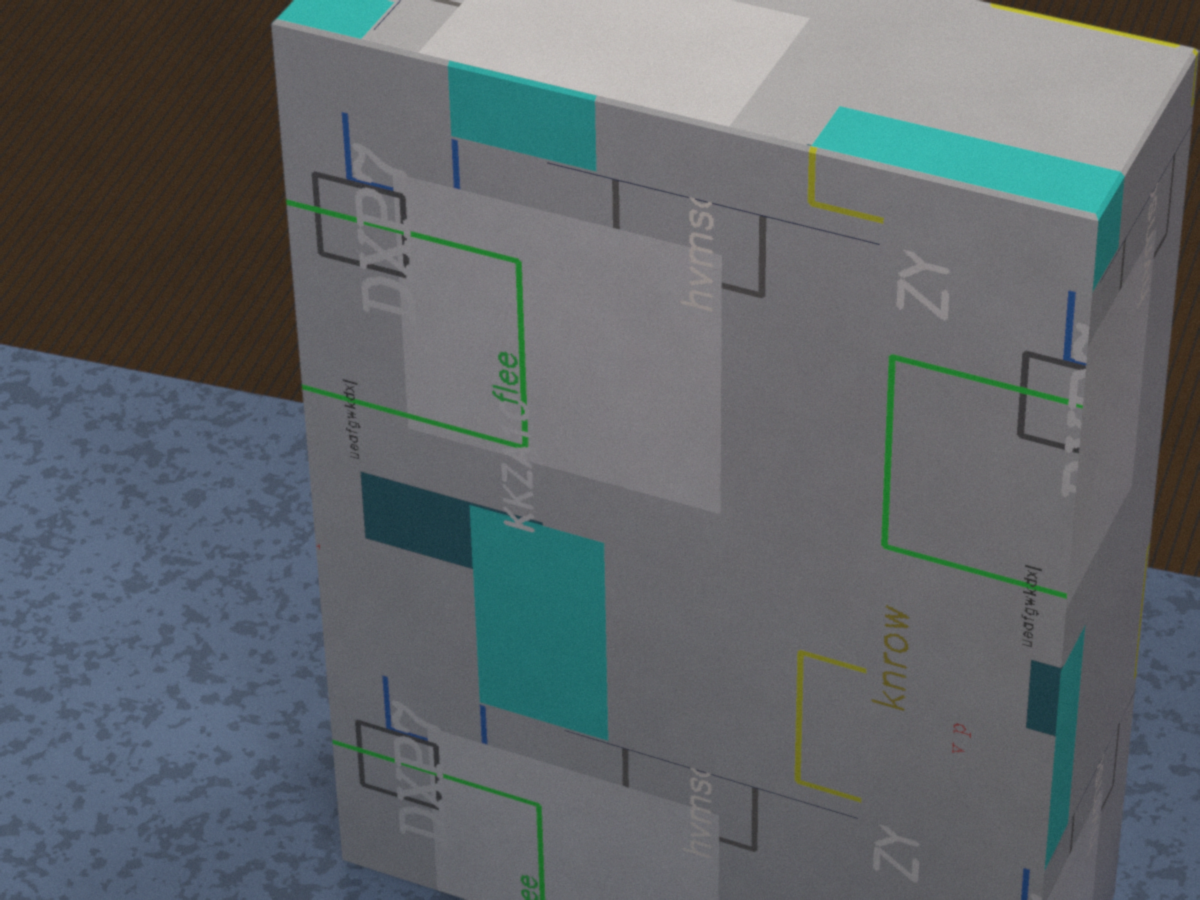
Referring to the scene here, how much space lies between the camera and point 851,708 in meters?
0.737

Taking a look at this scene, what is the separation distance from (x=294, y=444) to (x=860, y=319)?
0.301 metres

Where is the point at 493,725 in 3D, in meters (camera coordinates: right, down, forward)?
(-0.022, 0.058, 0.785)

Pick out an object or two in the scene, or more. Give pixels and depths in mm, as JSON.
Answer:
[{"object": "box", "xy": [731, 437], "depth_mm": 708}]

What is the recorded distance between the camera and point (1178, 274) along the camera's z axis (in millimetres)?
2267

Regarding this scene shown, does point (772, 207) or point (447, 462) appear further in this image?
point (447, 462)

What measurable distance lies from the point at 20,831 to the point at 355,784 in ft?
0.273

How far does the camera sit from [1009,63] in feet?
2.227

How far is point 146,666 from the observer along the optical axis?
34.87 inches

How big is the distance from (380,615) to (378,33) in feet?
0.470

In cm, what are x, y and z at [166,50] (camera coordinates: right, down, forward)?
(-28.8, -26.5, 247.9)

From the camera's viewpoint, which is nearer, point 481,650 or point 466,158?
point 466,158

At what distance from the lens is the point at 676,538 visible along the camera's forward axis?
0.730m

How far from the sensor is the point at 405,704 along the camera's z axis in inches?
31.23

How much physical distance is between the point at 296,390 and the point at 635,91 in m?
1.530

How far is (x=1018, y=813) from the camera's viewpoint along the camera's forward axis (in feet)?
2.412

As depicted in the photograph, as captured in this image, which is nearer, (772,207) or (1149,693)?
(772,207)

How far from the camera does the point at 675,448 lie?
0.716m
